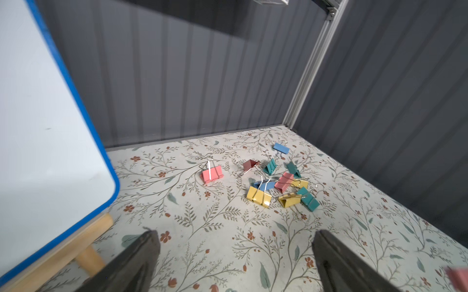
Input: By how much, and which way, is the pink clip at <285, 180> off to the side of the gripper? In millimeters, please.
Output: For the fingers to line up with the pink clip at <285, 180>, the hand should shift 125 mm to the right.
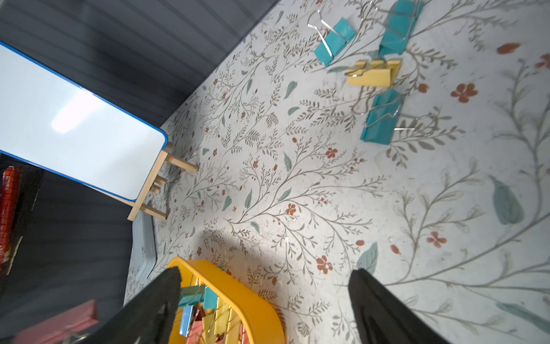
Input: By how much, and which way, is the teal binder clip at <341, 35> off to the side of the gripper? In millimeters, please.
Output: For the fingers to line up with the teal binder clip at <341, 35>, the hand should shift 98 mm to the right.
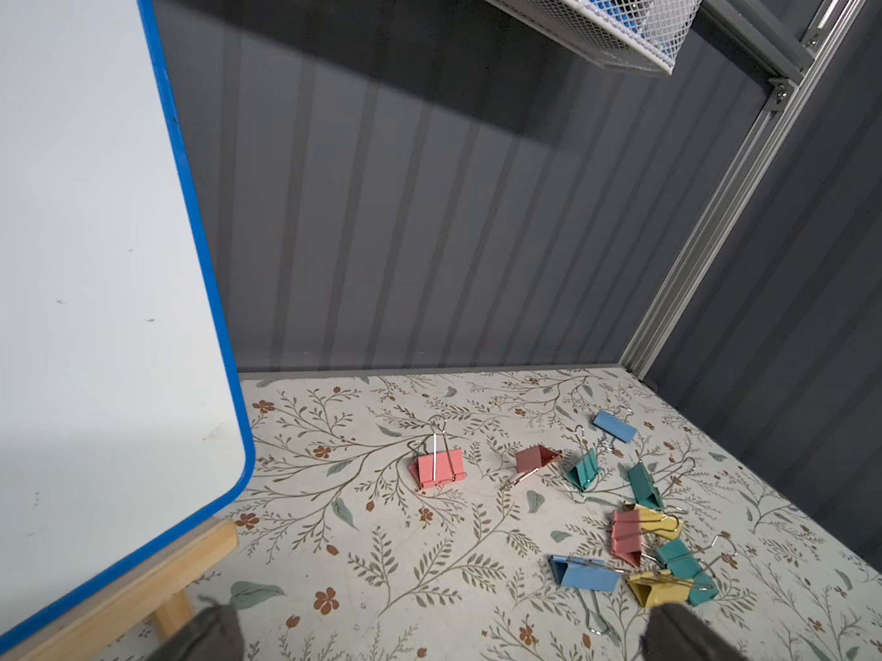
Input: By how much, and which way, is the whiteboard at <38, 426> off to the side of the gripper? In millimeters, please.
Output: For the fingers to line up with the whiteboard at <38, 426>, the hand should shift 140 mm to the left.
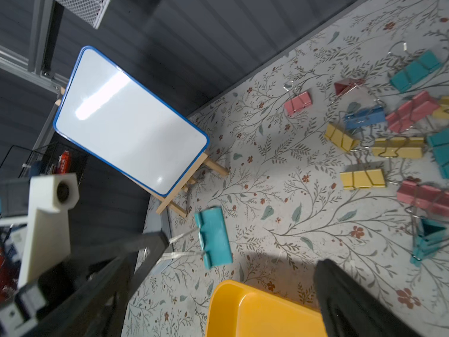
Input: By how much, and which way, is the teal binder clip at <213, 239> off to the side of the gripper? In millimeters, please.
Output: For the fingers to line up with the teal binder clip at <213, 239>, the hand should shift 11 mm to the left.
